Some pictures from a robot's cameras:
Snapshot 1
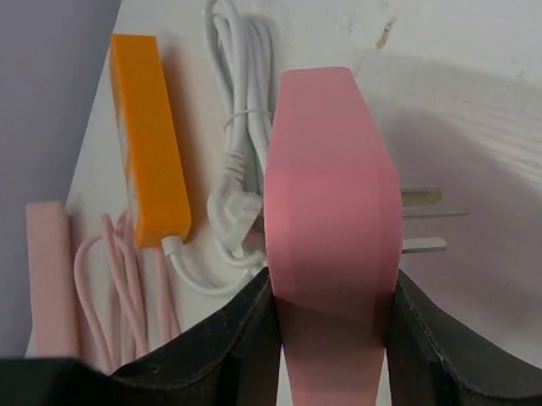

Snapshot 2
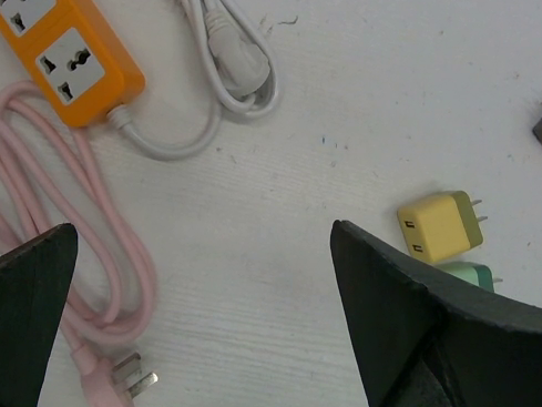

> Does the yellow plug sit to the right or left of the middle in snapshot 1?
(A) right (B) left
B
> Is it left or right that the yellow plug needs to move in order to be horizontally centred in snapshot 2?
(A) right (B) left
B
